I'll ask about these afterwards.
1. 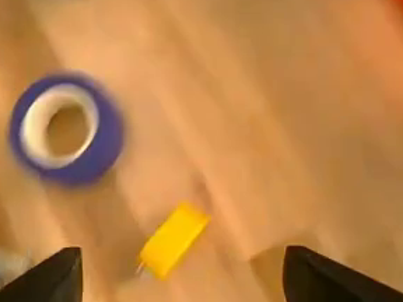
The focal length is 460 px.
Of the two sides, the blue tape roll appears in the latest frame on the left.
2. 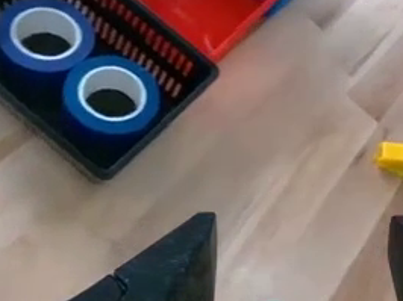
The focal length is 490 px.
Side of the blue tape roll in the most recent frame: left.
